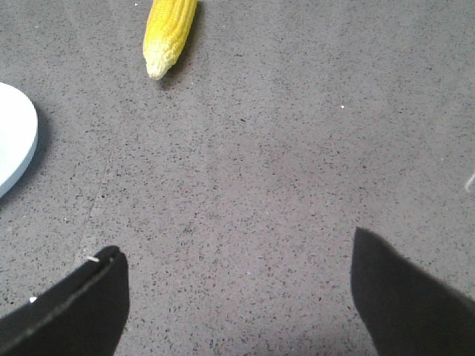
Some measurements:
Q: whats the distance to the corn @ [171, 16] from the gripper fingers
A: ~372 millimetres.
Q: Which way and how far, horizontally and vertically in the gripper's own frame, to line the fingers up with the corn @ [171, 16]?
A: Left: 78 millimetres and up: 87 millimetres.
